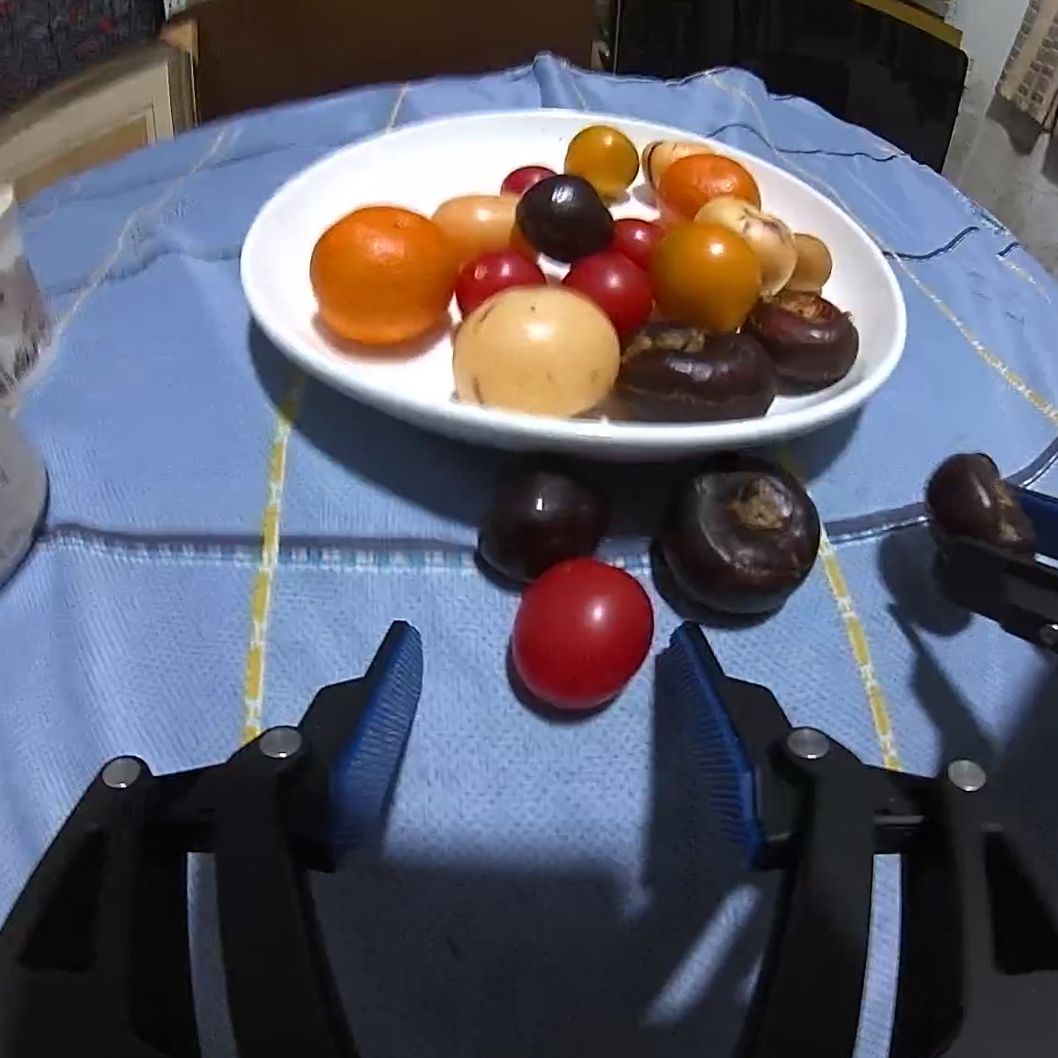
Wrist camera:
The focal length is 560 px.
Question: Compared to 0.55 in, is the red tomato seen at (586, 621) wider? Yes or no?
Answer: Yes.

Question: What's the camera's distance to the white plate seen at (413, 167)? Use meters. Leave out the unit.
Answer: 0.241

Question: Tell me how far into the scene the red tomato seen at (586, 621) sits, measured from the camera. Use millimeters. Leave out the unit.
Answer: 107

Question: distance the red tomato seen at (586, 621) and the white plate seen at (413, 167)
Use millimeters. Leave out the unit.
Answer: 242

